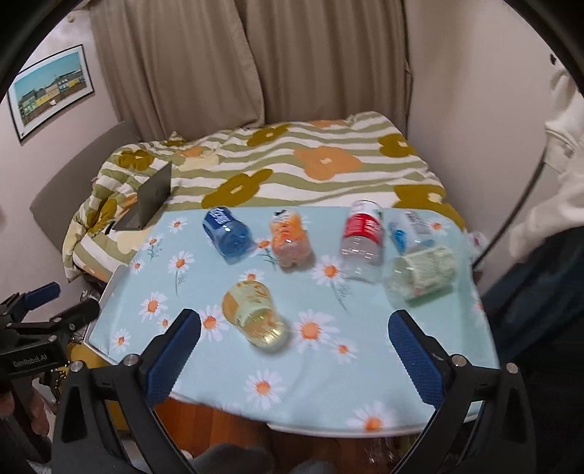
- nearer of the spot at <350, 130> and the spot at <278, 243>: the spot at <278, 243>
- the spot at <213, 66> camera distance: 103 cm
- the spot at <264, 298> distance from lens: 25 cm
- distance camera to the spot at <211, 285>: 36 cm
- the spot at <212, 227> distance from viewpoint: 38 cm
